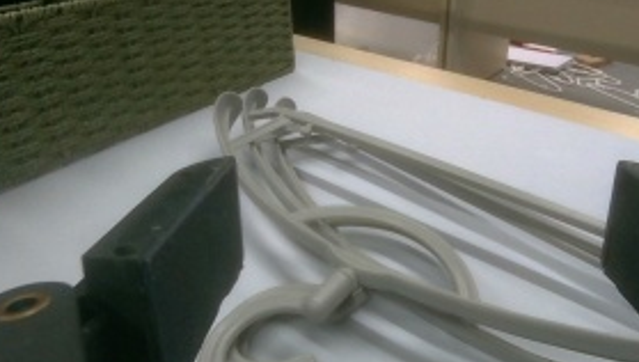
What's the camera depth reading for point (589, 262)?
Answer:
Depth: 0.285 metres.
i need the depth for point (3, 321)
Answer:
Depth: 0.066 metres.
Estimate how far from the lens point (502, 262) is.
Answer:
Its depth is about 0.293 metres.
